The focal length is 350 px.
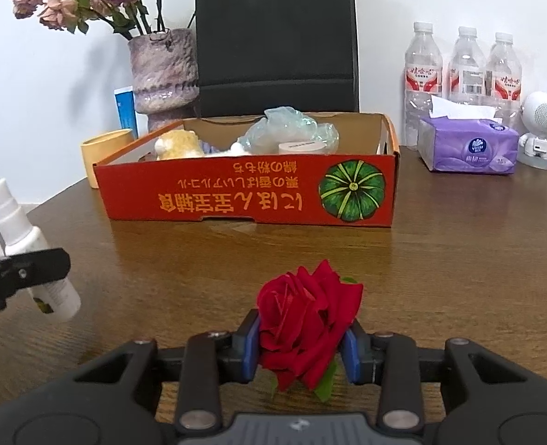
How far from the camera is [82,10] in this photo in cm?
45.8

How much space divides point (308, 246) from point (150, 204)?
18.3 centimetres

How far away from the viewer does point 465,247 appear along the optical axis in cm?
26.9

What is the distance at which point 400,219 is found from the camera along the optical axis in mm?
326

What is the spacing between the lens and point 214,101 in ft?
1.78

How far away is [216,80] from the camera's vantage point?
0.52m

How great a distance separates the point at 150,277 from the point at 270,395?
155 mm

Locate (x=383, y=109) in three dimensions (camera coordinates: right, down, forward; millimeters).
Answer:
(197, -207, 581)

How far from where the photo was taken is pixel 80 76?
2.408 ft

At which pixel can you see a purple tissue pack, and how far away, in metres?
[470, 145], 0.412 metres

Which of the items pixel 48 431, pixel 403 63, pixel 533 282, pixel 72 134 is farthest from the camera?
pixel 72 134

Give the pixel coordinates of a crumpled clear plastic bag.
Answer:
[288, 131]

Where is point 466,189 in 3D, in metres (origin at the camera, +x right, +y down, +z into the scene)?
(0.240, -0.043, 0.383)

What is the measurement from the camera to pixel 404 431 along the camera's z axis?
0.164 feet

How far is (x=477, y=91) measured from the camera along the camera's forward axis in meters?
0.46

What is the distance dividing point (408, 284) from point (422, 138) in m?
0.32

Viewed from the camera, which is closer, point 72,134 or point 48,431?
point 48,431

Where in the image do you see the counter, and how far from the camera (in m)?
(510, 273), 0.227 m

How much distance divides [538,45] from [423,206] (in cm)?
44.4

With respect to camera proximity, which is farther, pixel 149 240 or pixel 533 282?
pixel 149 240

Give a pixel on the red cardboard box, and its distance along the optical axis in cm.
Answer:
(249, 192), 32.6 cm
